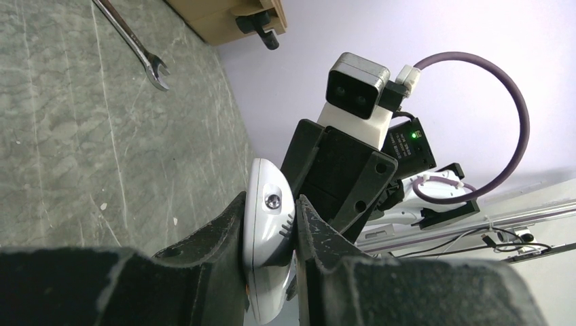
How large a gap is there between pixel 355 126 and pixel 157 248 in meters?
0.246

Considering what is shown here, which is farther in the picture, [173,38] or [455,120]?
[455,120]

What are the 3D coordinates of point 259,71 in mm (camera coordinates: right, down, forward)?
(-71, -234, 736)

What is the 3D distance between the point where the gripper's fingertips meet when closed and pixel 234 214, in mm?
41

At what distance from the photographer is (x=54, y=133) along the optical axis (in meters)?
0.237

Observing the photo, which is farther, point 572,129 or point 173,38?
point 572,129

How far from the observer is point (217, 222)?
0.103 metres

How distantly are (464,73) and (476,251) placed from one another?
449 mm

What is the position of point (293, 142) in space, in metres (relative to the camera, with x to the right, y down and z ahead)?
(0.005, -0.017, 0.235)

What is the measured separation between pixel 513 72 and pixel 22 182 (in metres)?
0.923

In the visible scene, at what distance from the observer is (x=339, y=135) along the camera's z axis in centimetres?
23.0

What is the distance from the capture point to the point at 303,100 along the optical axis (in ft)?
2.440

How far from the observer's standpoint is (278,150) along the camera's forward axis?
0.794 m

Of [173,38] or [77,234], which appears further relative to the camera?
[173,38]

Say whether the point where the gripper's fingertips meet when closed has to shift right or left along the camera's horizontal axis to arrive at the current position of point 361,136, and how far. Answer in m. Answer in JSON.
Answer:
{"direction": "right", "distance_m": 0.065}

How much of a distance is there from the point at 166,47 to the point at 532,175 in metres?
0.988

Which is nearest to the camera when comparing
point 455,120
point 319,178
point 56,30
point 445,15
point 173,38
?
point 319,178

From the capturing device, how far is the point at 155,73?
1.296 feet

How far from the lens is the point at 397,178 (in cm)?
30.4

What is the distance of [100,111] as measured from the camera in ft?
0.955

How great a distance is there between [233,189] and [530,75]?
762mm

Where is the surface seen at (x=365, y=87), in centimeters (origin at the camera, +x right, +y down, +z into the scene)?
(5.7, -5.7, 21.5)

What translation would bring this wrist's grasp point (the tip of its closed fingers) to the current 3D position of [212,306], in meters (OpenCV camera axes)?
(-0.011, 0.016, -0.081)

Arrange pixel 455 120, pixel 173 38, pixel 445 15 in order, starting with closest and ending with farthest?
pixel 173 38 < pixel 445 15 < pixel 455 120

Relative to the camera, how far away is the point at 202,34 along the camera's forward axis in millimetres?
592

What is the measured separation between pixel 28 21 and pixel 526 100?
3.151ft

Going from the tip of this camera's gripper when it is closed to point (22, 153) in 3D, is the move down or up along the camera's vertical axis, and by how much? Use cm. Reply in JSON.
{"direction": "up", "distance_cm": 2.5}
